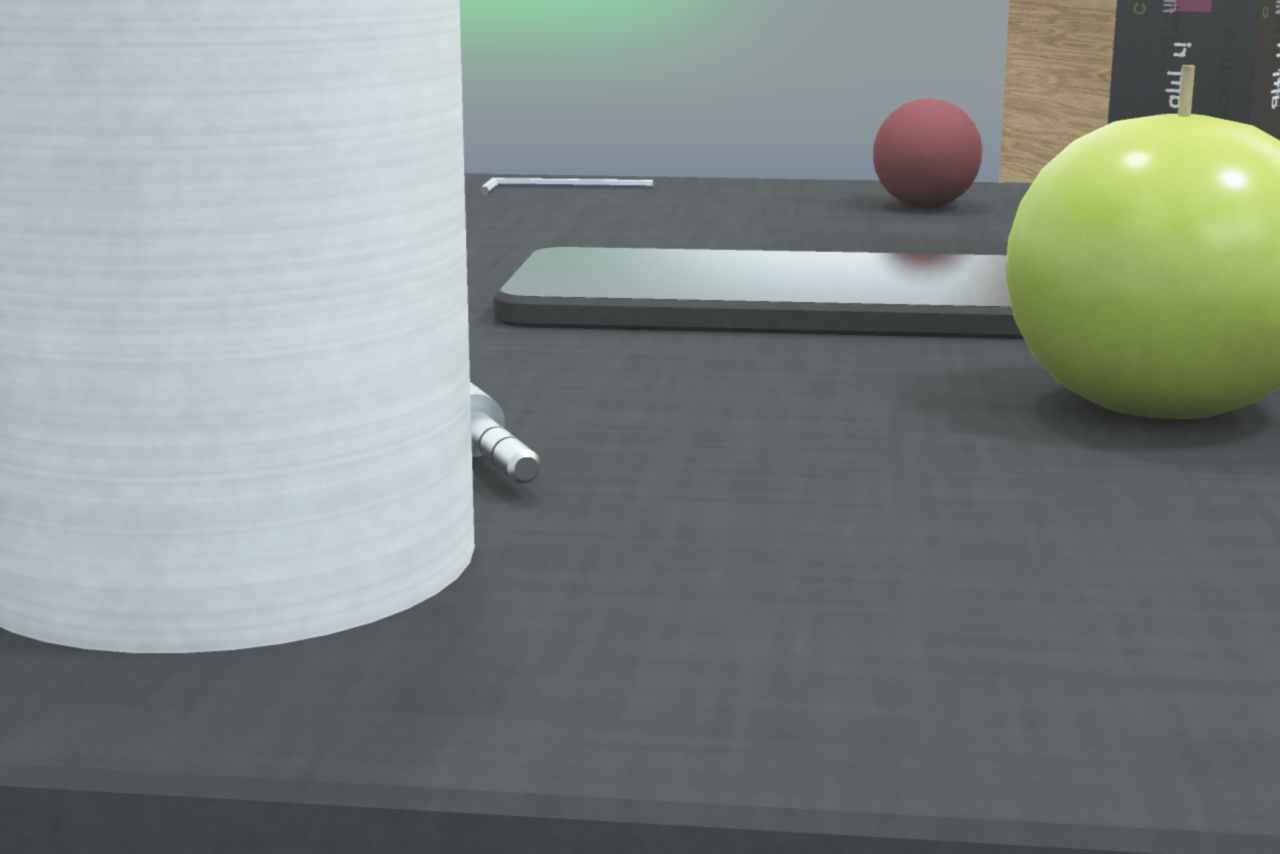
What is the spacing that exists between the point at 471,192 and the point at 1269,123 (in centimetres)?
30.8

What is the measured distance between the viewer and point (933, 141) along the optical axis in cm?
61.6

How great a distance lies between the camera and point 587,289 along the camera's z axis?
0.454 metres

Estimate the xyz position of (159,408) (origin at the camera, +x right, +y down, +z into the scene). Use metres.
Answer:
(-0.066, -0.003, 0.236)

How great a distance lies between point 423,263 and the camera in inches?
9.97

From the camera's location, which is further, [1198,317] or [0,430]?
[1198,317]

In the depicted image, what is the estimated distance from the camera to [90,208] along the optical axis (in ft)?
0.750

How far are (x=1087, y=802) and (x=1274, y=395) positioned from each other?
0.206 m

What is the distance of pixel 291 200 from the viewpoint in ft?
0.768

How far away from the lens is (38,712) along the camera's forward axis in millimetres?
227

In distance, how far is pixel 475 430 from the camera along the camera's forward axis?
32.6 cm

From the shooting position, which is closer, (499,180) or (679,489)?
(679,489)

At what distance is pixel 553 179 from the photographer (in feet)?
2.260

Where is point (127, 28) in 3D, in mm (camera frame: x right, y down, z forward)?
(-66, -51, 222)

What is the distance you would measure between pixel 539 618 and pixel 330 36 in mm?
89

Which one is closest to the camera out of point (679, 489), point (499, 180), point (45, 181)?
point (45, 181)

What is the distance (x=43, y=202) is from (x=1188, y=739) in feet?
0.541
